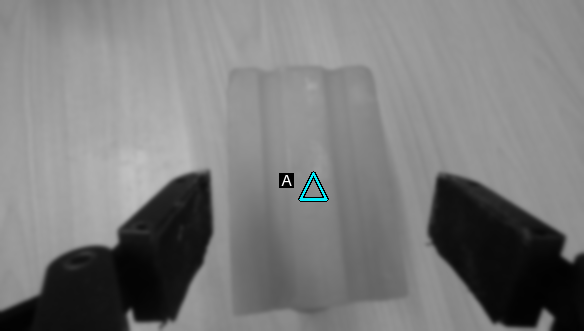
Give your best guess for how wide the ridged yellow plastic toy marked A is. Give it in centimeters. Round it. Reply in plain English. Roughly 7 cm.
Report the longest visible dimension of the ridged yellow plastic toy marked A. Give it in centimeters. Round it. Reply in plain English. About 11 cm.
